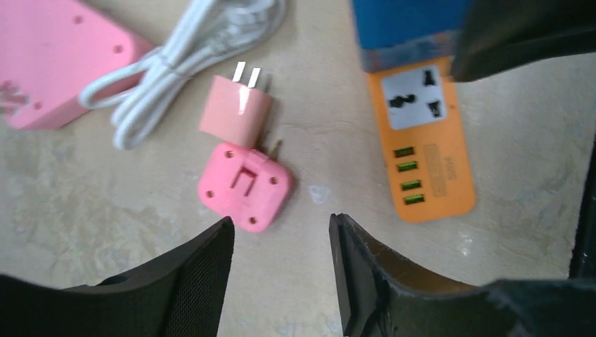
[request] Sweeping a vertical line from the image's left edge toward its right, would it reach the orange power strip @ <412, 89> before the pink adapter @ <65, 45>?
[reply] No.
[request] If the image gets a direction arrow showing which way the pink adapter @ <65, 45> must move to reach the gripper, does it point right or left?
[reply] Right.
[request] If this photo were printed mirror-reversed across a two-page spread, which page would the orange power strip @ <412, 89> be on, right or left?
[reply] Left.
